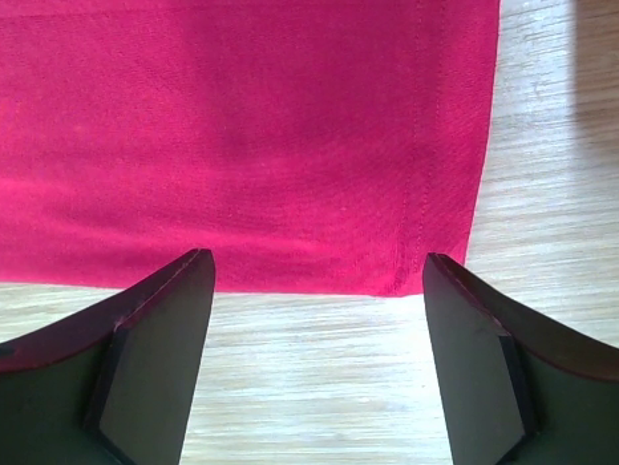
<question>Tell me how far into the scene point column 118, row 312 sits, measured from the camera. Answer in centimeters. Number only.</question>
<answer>10</answer>
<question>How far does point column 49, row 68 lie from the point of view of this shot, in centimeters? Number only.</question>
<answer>17</answer>
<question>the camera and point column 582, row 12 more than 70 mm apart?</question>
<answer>yes</answer>
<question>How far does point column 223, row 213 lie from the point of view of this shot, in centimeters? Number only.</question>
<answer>19</answer>
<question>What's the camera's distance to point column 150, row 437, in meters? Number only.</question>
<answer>0.10</answer>
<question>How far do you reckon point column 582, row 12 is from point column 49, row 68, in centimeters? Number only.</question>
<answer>17</answer>
